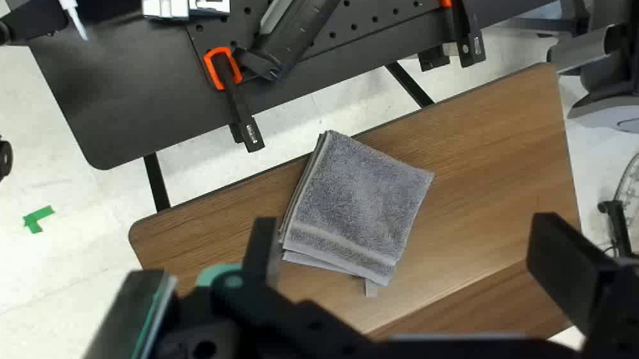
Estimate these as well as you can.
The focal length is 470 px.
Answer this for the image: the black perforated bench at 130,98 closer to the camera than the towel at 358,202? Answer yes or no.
yes
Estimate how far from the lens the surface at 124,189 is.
122.7 centimetres
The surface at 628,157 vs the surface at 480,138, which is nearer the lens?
the surface at 480,138
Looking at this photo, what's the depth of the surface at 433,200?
69.6 centimetres
